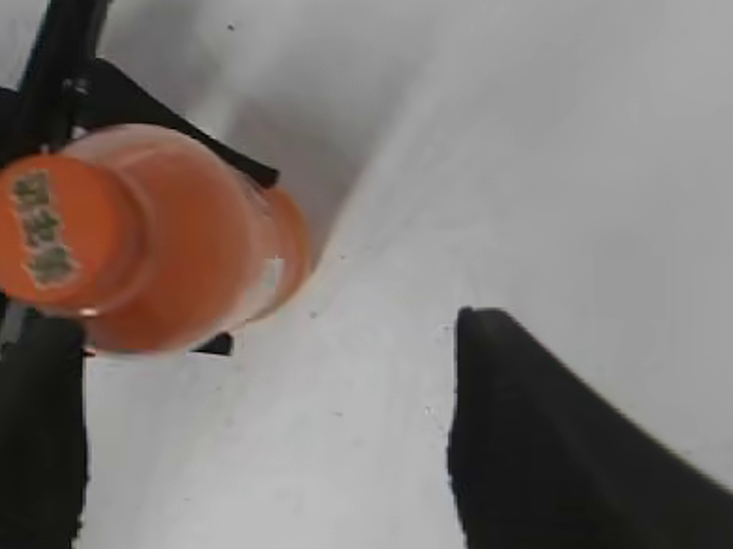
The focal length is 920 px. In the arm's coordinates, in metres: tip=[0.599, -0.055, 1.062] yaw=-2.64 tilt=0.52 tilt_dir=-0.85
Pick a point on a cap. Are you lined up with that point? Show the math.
Cap: at (55, 227)
Where the gripper would land: (335, 301)
Offset right in the picture: about -0.047 m
Offset up in the picture: about 0.023 m
Picture right, in the arm's axes = (cos(yaw), sin(yaw)) = (cos(-2.64), sin(-2.64)) = (-0.877, -0.481)
Picture up, in the arm's axes = (-sin(yaw), cos(yaw)) = (0.481, -0.877)
Move = offset right * picture right + offset up * picture up = -0.047 * (-0.877, -0.481) + 0.023 * (0.481, -0.877) = (0.052, 0.002) m
New position = tip + move = (0.599, -0.055) + (0.052, 0.002) = (0.651, -0.053) m
Length of the move = sqrt(0.052^2 + 0.002^2) = 0.052 m
Lined up (within 0.02 m)? 0.052 >= 0.02, so no
